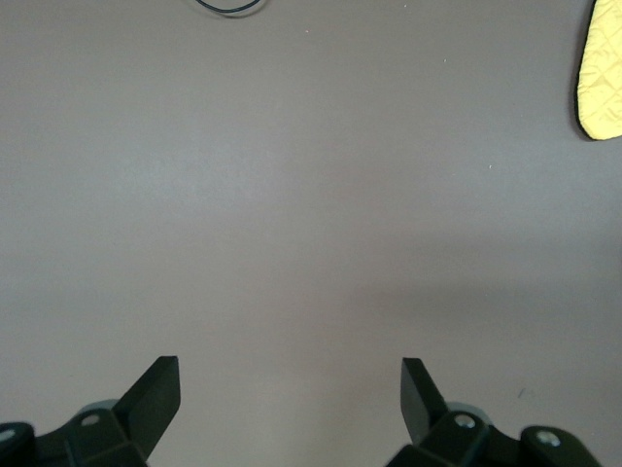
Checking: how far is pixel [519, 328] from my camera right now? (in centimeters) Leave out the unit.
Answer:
62
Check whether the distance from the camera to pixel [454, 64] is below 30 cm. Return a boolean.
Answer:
false
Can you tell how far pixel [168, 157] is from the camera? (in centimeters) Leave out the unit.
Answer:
61
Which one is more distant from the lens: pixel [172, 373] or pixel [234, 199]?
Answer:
pixel [234, 199]
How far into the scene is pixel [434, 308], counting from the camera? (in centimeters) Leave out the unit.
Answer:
62
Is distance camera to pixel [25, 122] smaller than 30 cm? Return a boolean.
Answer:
false
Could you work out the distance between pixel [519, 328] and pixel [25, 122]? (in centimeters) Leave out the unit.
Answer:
88
